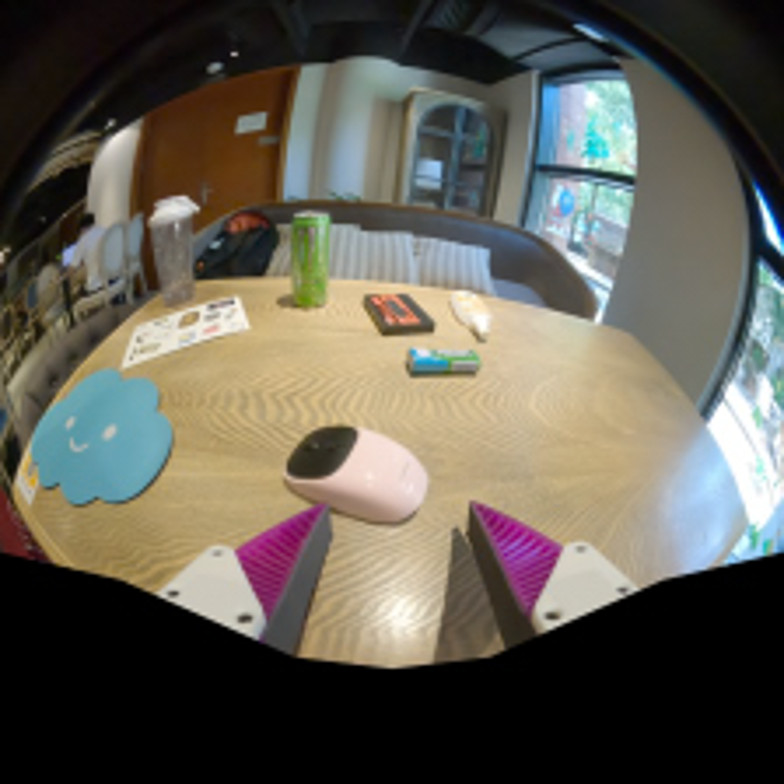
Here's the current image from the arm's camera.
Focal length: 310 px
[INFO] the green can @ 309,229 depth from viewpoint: 383 millimeters
